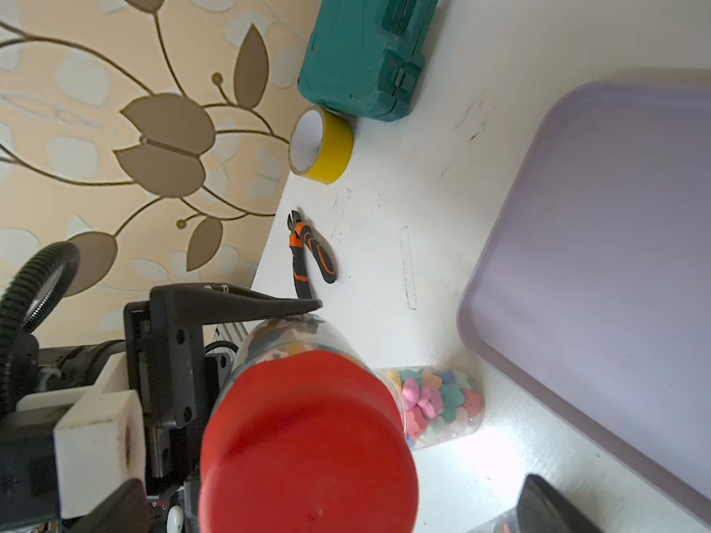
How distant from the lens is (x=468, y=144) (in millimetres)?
387

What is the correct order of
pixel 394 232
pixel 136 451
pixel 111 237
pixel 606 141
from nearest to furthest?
pixel 136 451 < pixel 606 141 < pixel 394 232 < pixel 111 237

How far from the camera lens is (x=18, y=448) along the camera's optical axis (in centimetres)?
10.5

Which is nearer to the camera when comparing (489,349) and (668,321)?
(668,321)

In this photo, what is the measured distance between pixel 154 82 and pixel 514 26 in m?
0.467

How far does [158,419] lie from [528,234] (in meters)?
0.302

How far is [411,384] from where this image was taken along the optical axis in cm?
29.6

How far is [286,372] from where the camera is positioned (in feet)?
0.372

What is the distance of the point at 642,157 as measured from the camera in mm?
281

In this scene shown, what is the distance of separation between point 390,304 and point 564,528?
35.8 centimetres

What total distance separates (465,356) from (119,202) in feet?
1.805

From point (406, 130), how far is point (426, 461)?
337mm

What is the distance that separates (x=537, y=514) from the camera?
8.8 cm

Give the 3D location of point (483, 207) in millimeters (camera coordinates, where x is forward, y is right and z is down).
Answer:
(366, 117, -50)

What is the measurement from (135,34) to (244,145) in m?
0.205

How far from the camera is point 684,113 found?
0.269 metres

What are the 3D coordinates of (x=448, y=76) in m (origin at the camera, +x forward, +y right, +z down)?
(0.413, 0.094, -0.183)

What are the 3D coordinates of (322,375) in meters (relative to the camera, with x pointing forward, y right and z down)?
(0.112, -0.010, 0.031)

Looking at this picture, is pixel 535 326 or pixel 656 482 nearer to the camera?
pixel 656 482

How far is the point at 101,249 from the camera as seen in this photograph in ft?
1.919

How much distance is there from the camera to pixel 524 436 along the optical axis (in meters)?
0.316

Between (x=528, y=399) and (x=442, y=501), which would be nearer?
(x=528, y=399)

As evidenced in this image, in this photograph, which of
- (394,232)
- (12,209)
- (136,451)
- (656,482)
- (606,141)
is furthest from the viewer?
(12,209)
